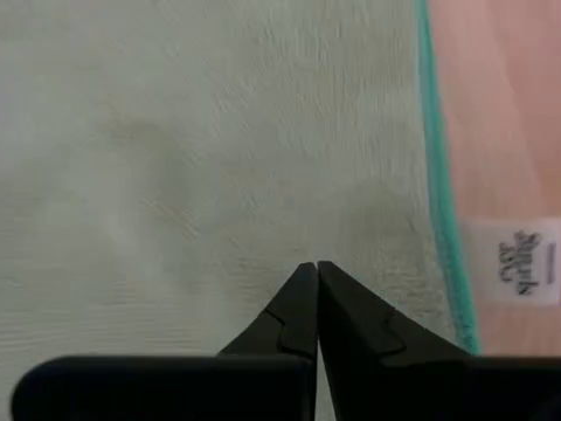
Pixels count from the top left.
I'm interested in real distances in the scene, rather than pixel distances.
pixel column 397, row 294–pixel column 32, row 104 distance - 15 cm
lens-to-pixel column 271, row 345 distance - 6 cm
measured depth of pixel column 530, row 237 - 14 cm
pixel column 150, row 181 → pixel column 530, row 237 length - 14 cm
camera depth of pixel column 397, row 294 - 13 cm
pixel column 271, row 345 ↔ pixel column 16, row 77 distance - 14 cm
